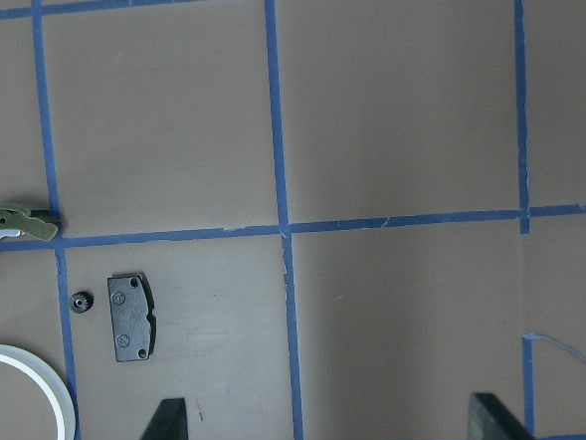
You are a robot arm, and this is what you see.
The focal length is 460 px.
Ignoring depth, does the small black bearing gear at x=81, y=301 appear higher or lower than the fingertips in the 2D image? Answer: higher
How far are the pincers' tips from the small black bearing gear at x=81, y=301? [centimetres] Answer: 39.1 cm
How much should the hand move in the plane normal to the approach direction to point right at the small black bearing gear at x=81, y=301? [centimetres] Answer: 23.0 cm to the left; 4.1 cm down
